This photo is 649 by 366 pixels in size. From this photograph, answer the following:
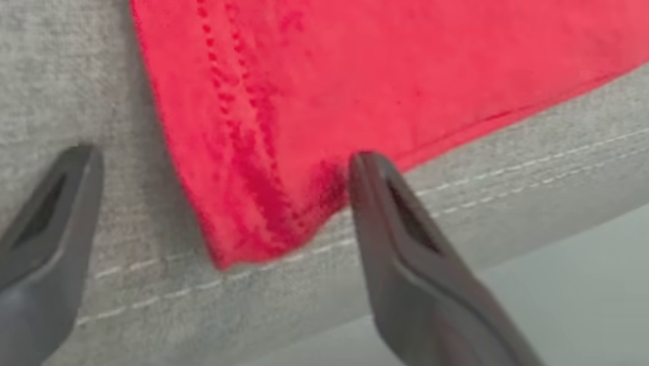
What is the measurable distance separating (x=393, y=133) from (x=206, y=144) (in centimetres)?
4.1

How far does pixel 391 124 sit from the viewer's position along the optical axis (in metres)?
0.119

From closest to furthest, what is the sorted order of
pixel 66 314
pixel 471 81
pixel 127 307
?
1. pixel 66 314
2. pixel 127 307
3. pixel 471 81

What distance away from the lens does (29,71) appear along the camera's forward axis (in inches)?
3.05

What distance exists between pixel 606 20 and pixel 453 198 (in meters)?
0.060

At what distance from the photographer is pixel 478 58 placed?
0.133 m

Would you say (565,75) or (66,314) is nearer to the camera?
(66,314)

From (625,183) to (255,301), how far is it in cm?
14.3

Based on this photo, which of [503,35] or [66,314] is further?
[503,35]

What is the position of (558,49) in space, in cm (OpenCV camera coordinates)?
(5.2, -3.0, 15.0)

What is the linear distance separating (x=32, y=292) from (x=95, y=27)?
38 millimetres

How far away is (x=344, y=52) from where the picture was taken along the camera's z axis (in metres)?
0.109

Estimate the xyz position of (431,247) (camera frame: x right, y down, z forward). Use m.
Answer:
(0.014, 0.009, 0.089)

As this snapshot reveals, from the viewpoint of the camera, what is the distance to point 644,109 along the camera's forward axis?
0.195m

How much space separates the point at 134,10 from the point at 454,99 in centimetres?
7.0

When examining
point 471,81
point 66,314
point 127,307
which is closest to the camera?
point 66,314

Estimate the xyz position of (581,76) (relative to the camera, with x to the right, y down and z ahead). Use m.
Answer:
(0.059, -0.025, 0.157)

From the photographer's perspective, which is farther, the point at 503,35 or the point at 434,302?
the point at 503,35

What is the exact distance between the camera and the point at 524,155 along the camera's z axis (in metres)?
0.160

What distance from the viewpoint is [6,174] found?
0.077 meters

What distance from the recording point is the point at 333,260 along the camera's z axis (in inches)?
5.06

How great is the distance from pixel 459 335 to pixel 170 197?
0.151 feet

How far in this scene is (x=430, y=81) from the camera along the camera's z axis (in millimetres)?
125
